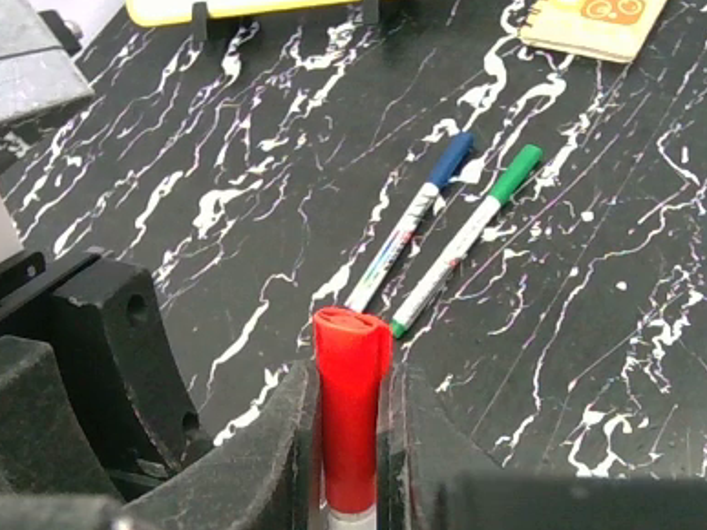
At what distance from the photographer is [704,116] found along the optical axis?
0.404 meters

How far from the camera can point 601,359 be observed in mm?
358

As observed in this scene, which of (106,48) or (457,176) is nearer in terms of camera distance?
(457,176)

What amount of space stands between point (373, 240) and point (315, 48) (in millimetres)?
192

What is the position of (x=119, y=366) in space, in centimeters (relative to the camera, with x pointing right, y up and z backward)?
(-5.0, -2.2, -15.6)

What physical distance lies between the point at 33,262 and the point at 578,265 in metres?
0.296

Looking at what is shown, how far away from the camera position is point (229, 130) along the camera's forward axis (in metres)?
0.551

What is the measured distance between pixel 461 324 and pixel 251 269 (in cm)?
15.1

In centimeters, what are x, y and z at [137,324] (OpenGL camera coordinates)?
(-4.8, -1.3, -16.3)

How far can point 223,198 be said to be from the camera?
1.698 feet

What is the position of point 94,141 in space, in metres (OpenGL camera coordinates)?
(-0.213, 0.101, -0.608)

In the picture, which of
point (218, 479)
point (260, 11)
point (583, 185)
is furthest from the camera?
point (260, 11)

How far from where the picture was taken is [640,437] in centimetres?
33.1

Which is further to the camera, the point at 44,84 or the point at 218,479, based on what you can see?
the point at 44,84

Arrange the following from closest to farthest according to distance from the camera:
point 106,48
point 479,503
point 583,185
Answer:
point 479,503, point 583,185, point 106,48

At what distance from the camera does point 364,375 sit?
130mm

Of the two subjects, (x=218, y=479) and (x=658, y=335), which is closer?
(x=218, y=479)

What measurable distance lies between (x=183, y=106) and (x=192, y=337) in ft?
0.695

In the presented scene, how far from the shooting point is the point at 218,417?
428 mm

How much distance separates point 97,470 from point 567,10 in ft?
1.404

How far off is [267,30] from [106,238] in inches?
8.27

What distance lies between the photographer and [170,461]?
0.163 m

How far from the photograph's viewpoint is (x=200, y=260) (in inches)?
19.53
